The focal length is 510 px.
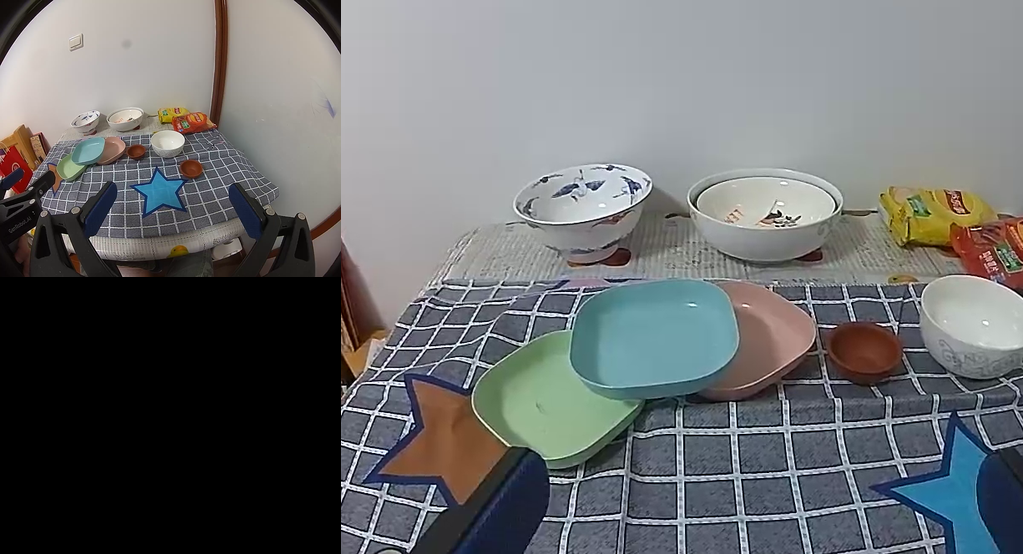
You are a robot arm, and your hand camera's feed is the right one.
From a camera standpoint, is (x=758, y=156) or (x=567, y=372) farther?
(x=758, y=156)

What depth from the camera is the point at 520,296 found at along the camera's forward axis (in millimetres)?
581

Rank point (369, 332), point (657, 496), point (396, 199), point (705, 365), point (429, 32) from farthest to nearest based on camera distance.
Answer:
1. point (369, 332)
2. point (396, 199)
3. point (429, 32)
4. point (705, 365)
5. point (657, 496)

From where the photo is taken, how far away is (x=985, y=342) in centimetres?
44.9

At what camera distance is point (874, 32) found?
2.025 feet

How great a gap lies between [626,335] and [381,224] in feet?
1.900

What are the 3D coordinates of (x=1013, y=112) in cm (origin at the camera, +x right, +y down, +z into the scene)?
(50.7, -27.0, 65.5)

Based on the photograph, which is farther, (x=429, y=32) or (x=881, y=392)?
(x=429, y=32)

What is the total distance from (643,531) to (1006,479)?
0.297m

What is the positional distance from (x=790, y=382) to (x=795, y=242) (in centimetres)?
18.7

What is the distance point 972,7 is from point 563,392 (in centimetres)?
72.5

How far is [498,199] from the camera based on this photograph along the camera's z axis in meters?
0.756

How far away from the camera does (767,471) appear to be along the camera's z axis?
1.210 feet

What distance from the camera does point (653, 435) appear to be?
0.393 meters

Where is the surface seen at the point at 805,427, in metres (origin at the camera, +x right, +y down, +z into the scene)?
(0.097, 0.121, 0.391)

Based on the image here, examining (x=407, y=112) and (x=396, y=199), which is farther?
(x=396, y=199)

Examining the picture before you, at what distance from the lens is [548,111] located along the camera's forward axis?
0.689m

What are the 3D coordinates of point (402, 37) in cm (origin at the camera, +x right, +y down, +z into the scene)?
(-42.5, -35.3, 62.0)

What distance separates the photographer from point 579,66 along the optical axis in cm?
65.6

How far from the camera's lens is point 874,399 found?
394 millimetres

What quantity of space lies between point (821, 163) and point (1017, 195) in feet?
1.179

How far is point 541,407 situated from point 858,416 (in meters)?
0.275

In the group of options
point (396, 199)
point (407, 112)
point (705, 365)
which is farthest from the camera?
point (396, 199)
